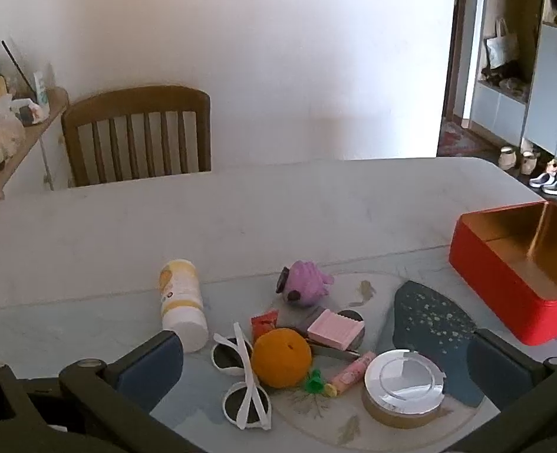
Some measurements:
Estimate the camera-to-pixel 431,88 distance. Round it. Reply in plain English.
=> Close to 146 centimetres.
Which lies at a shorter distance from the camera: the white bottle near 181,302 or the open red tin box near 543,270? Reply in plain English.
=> Looks like the white bottle.
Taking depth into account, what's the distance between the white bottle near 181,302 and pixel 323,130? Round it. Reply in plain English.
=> Roughly 113 centimetres.
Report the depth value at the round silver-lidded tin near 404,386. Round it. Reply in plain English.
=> Roughly 35 centimetres from the viewpoint.
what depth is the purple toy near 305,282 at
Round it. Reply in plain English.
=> The depth is 46 centimetres.
